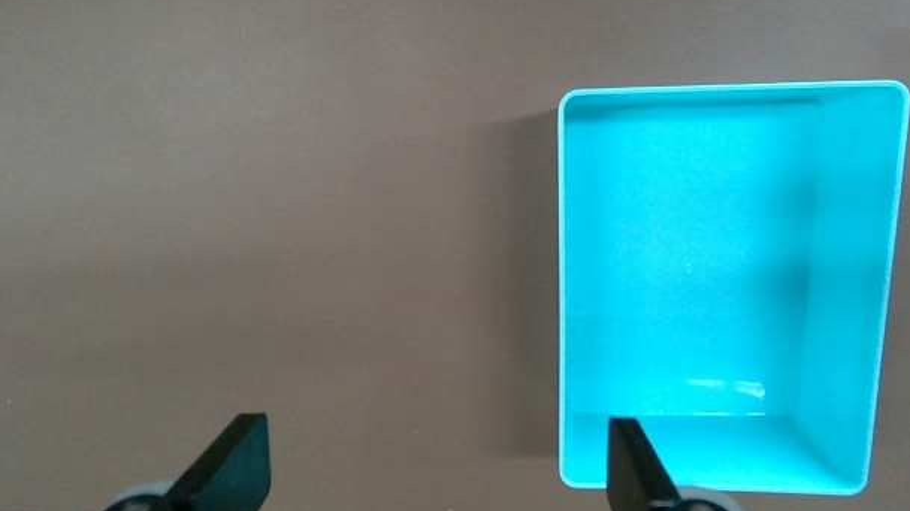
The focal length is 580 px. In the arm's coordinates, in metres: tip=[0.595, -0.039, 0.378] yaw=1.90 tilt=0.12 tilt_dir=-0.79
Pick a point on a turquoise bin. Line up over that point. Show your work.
Turquoise bin: at (728, 211)
Where the gripper would land: (509, 216)
Offset right in the picture: about 0.196 m
Offset up in the picture: about 0.005 m
Picture right, in the arm's axes = (cos(yaw), sin(yaw)) = (cos(1.90), sin(1.90)) = (-0.323, 0.946)
Picture up, in the arm's axes = (-sin(yaw), cos(yaw)) = (-0.946, -0.323)
Move = offset right * picture right + offset up * picture up = 0.196 * (-0.323, 0.946) + 0.005 * (-0.946, -0.323) = (-0.068, 0.184) m
Goal = tip + move = (0.595, -0.039) + (-0.068, 0.184) = (0.527, 0.145) m
Distance to move = sqrt((-0.068)^2 + 0.184^2) = 0.196 m
Lined up before moving (within 0.02 m)? 0.196 >= 0.02, so no
